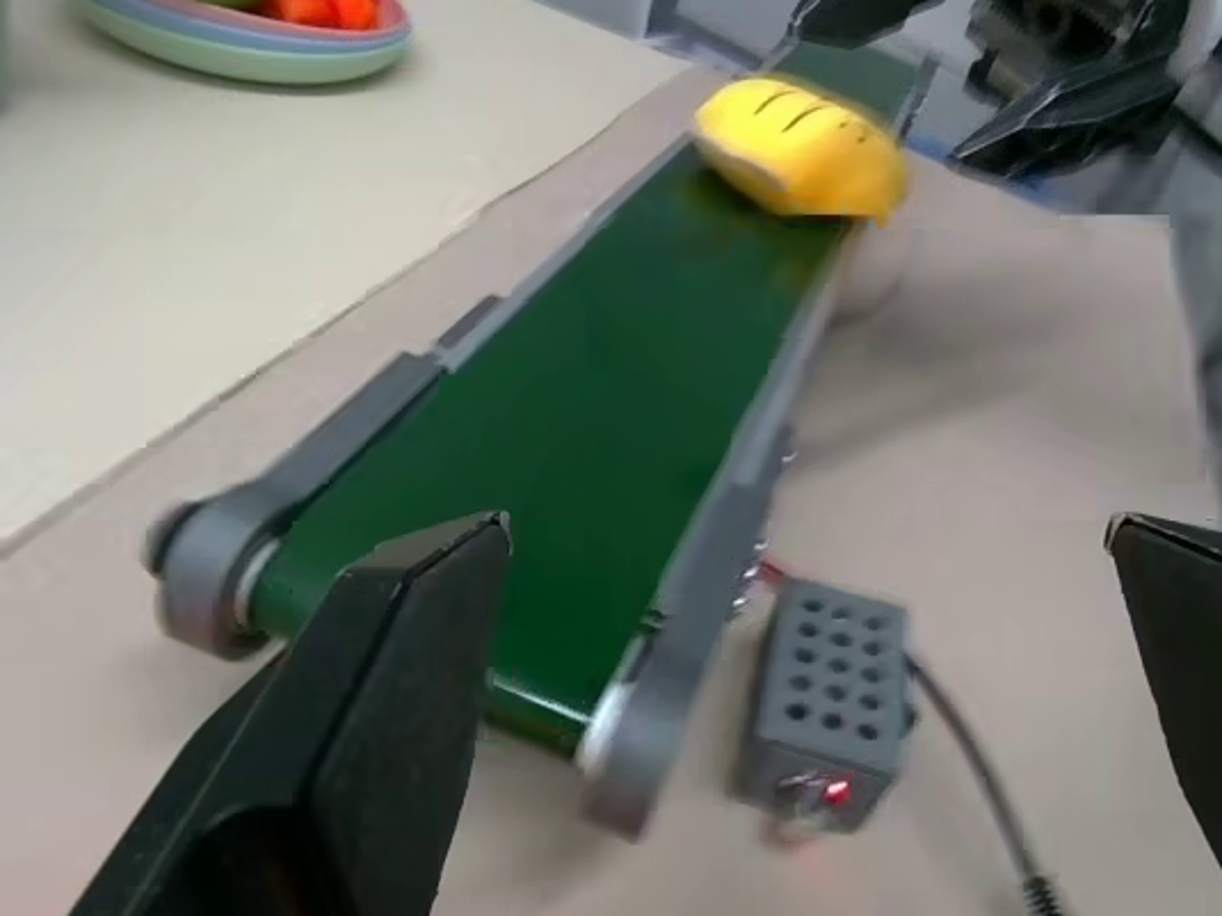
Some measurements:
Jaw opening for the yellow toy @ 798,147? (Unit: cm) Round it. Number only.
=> 5
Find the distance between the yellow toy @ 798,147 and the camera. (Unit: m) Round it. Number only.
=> 0.32
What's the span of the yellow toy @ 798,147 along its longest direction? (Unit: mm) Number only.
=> 84
